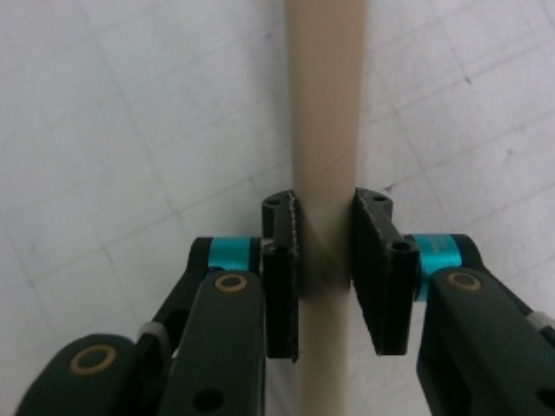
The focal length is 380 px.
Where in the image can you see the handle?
(325, 104)

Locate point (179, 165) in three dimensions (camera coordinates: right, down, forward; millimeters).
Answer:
(-28, -12, 110)

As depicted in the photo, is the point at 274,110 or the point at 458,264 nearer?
the point at 458,264

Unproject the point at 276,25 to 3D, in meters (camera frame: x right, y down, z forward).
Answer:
(0.000, -0.054, 0.110)

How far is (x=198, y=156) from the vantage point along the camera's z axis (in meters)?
0.110

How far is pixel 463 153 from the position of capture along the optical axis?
10.9 cm

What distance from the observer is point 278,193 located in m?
0.106

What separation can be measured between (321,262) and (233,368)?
4.6cm

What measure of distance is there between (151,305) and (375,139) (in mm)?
81

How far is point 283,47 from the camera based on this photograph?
11.0 cm

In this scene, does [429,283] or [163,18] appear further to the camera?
[163,18]

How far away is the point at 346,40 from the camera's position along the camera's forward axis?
0.269 feet

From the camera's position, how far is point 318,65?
83 millimetres

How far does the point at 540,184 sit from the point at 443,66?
45 millimetres

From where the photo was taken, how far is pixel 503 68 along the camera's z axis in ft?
0.357

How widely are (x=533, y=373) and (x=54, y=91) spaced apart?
0.129m

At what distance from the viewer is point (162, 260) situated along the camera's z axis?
0.109 m
